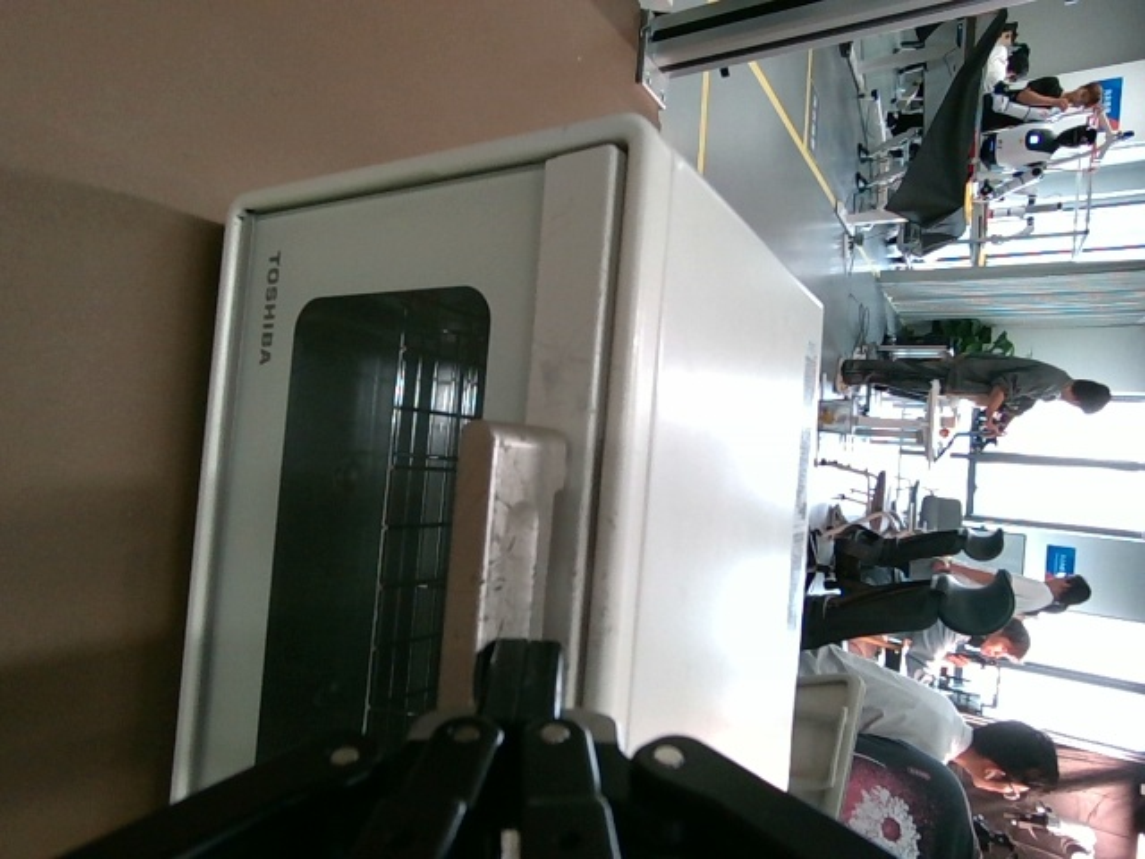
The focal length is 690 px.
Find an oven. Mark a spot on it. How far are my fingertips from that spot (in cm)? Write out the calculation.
Where the fingertips would meet: pixel (537, 668), depth ≈ 15.5 cm
Oven: pixel (514, 374), depth ≈ 18.9 cm
Ahead = object depth - fingertip depth = 18.9 - 15.5 = 3.4 cm
Right of the fingertips ≈ -0.8 cm
Down from the fingertips ≈ -6.9 cm
Distance = √(ahead² + right² + down²) = √(3.4² + (-0.8)² + (-6.9)²) = 7.7 cm
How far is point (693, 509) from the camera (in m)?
0.21
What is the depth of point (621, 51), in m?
0.58
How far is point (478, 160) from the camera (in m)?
0.20
